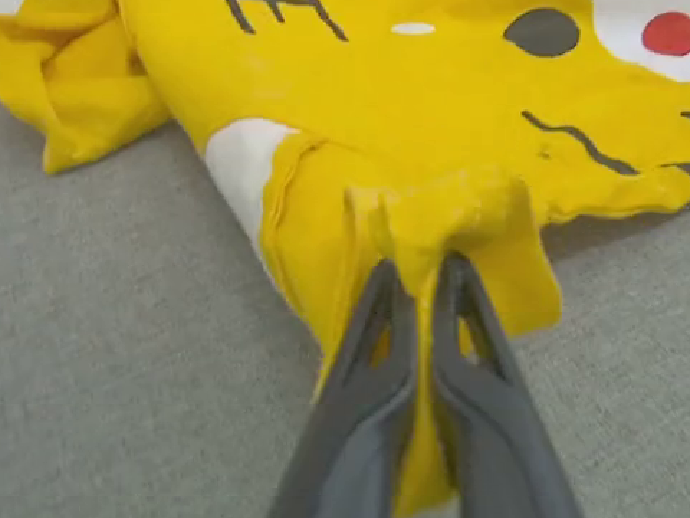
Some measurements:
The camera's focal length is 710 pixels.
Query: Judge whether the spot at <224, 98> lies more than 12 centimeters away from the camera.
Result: yes
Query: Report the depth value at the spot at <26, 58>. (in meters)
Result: Roughly 0.248 meters from the viewpoint.
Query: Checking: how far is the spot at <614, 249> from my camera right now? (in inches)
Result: Depth: 8.1 inches.
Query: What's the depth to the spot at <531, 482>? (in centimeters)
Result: Estimated at 6.7 centimeters.
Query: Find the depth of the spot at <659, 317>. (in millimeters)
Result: Roughly 190 millimeters from the viewpoint.
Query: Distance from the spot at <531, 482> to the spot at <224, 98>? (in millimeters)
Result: The distance is about 181 millimeters.
